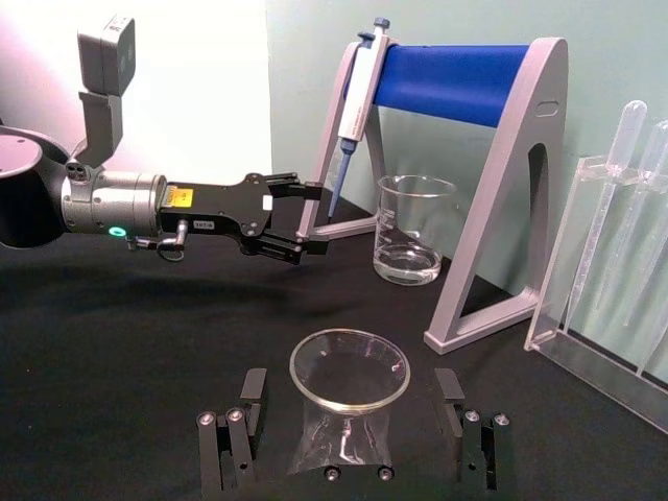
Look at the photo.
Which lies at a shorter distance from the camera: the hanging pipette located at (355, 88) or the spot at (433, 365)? the spot at (433, 365)
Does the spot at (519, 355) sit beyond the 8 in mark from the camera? yes
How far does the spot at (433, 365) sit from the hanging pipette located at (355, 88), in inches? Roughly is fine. 13 in
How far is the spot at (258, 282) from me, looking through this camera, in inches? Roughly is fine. 20 in
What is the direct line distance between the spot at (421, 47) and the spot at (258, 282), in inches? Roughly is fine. 13 in
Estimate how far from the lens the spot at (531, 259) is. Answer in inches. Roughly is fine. 17 in
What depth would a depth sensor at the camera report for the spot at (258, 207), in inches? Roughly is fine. 15 in
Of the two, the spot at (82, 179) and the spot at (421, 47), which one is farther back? the spot at (421, 47)
